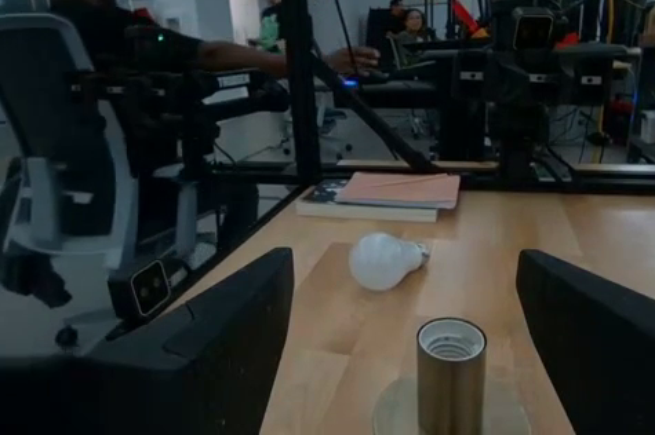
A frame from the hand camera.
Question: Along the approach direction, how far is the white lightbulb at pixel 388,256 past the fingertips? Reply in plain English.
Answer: 304 millimetres in the pointing direction.

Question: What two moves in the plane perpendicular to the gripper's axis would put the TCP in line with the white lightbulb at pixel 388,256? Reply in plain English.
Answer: It's 15 millimetres to the right and 167 millimetres down in the gripper's frame.

